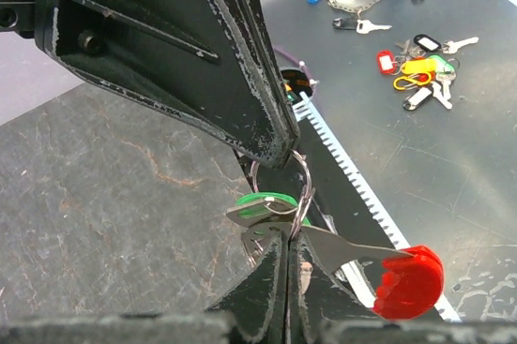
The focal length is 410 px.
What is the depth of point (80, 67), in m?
0.13
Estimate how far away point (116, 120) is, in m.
0.67
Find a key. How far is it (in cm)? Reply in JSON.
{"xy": [452, 46], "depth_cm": 58.1}
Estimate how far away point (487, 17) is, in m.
0.60
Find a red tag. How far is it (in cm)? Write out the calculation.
Position in the image: (411, 288)
Endpoints: (382, 282), (443, 282)
Apparent span = 443 − 382 = 61 px
Actual span ≈ 3.0 cm
Distance from the camera = focal length × actual span / apparent span = 410 × 3.0 / 61 = 20.2 cm
